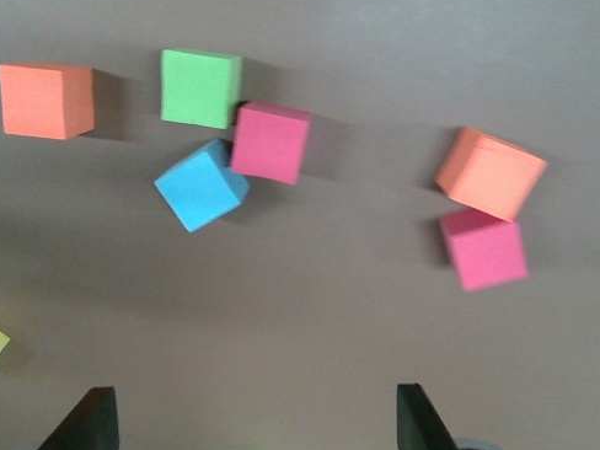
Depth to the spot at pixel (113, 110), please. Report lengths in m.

0.48 meters.

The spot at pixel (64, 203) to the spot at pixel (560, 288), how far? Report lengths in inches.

22 inches.

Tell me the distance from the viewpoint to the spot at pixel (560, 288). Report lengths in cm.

52 centimeters.

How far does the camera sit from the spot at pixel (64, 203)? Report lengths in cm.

52 centimeters.

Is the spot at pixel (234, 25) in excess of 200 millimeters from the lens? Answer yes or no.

Yes.

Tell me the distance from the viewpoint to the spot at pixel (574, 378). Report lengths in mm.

556 millimeters.

